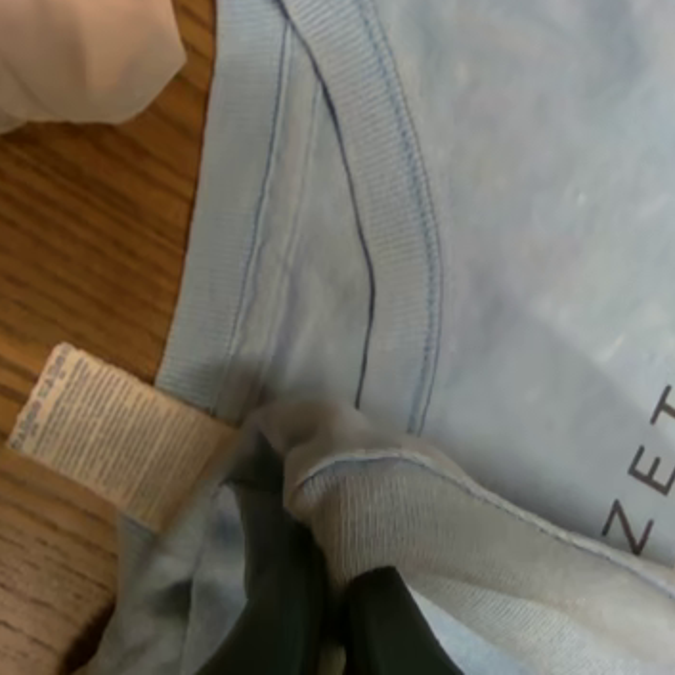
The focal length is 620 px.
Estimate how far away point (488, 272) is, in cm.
15.4
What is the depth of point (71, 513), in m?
0.141
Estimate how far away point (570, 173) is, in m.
0.156
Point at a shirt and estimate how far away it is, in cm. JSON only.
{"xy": [584, 217], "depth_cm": 15.7}
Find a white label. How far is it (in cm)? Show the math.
Position in the image: (115, 431)
Edge pixels: (32, 388), (194, 481)
Apparent size = sqrt((194 - 32)**2 + (481 - 388)**2) = 187 px
Physical size ~ 4.2 cm
Depth = focal length * physical size / apparent size = 620 * 4.2 / 187 = 13.9 cm
